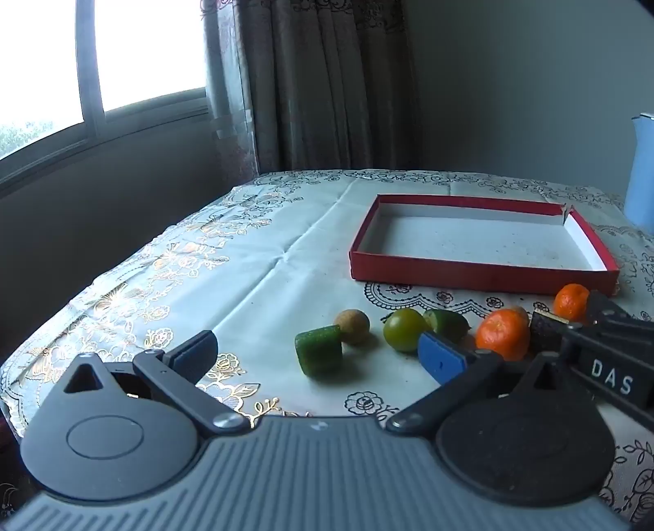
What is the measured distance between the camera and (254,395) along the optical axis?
0.206 meters

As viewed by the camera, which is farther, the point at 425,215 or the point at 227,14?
the point at 227,14

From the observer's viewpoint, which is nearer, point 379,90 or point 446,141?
point 379,90

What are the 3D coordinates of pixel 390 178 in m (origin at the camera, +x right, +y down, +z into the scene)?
(0.154, -0.176, 0.635)

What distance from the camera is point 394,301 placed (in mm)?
288

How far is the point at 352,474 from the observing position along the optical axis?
0.045 meters

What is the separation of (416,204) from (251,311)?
0.957ft

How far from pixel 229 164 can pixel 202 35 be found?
43.2cm

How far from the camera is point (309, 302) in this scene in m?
0.301

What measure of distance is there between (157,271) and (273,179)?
1.372ft

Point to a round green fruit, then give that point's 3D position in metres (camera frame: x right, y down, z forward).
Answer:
(404, 329), at (0.064, 0.052, 0.219)

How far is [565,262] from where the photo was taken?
28.9 cm

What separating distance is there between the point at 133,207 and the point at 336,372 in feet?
2.720

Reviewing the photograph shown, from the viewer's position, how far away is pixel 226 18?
63.5 cm

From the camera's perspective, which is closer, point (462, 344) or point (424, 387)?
point (424, 387)

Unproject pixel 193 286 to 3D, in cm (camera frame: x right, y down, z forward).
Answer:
(-15.3, 3.2, 34.9)

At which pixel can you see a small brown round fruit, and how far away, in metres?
(353,325), 0.237 metres

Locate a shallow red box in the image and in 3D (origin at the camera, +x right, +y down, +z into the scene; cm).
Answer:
[482,274], at (15.8, 1.4, 26.5)

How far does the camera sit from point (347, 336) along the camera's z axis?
237 mm

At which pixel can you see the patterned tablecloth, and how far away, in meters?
(245, 265), 0.379 meters

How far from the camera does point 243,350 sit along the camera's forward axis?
0.249 meters
